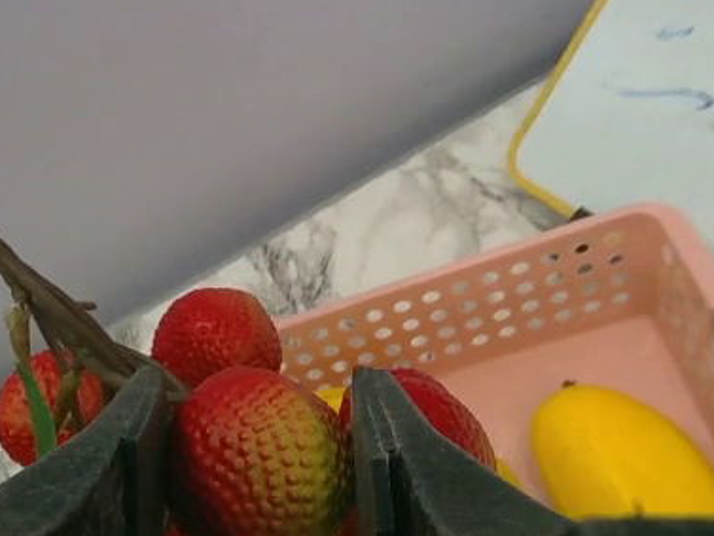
Comparing pixel (x=105, y=71) with pixel (x=491, y=502), the object at greater depth is pixel (x=105, y=71).
Looking through the camera, pixel (x=127, y=292) is about 56.0 cm away.
Of pixel (x=555, y=88) and pixel (x=296, y=245), the one farther from the camera is pixel (x=296, y=245).
Relative to the camera, pixel (x=455, y=207) sits at a depth of 49.4 cm.
Pixel (x=161, y=500) appears at a camera distance of 11.1 cm.
